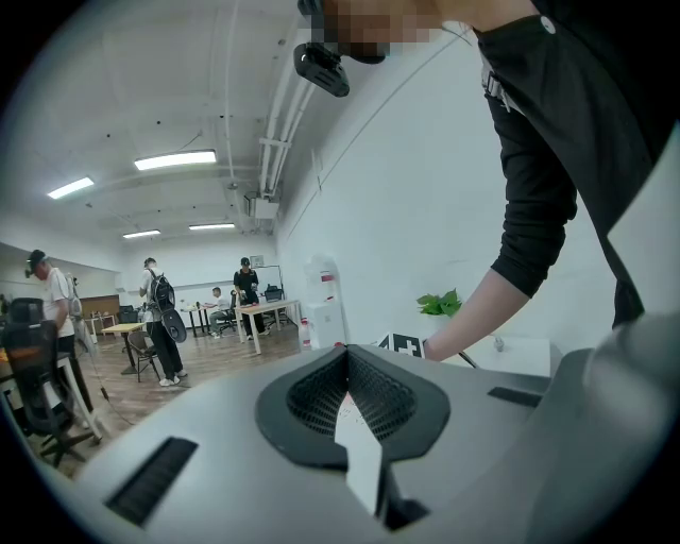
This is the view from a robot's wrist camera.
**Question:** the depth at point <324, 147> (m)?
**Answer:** 1.56 m

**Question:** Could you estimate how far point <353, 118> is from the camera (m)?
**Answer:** 1.08 m

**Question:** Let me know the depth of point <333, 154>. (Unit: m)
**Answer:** 1.42 m

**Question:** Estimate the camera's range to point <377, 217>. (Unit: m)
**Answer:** 1.04 m

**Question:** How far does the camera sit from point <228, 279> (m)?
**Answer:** 4.35 m

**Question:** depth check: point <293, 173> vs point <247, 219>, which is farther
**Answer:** point <247, 219>

